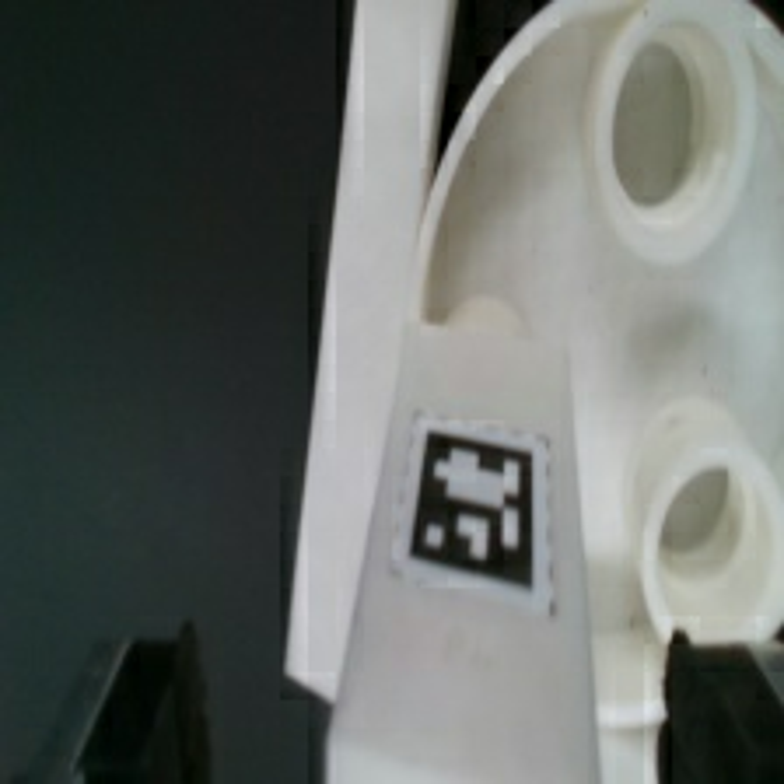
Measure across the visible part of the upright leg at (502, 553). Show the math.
True size: about 3.7 cm
Opposite edges: (365, 553), (582, 553)
Size in pixels = 582 - 365 = 217 px
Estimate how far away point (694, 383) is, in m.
0.15
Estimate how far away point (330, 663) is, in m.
0.16
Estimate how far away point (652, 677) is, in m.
0.15
